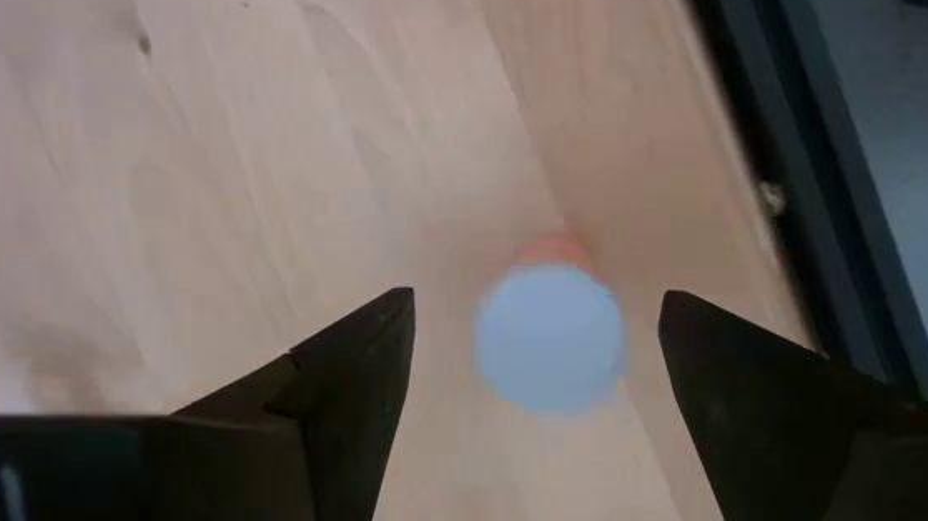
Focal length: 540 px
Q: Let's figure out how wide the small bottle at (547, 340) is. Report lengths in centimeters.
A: I'd say 2.5 cm.
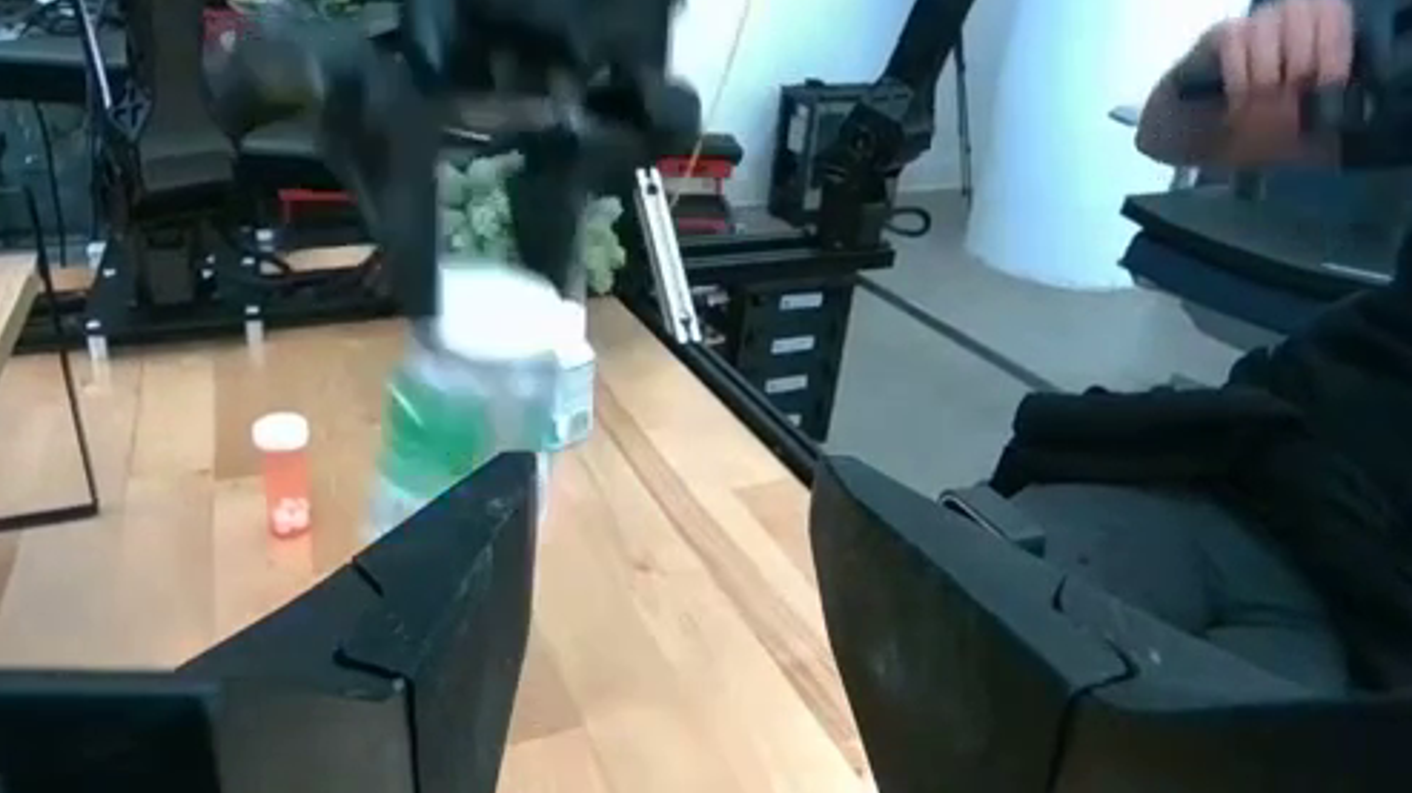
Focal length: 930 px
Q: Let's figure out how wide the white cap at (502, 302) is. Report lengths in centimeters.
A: I'd say 4.4 cm.
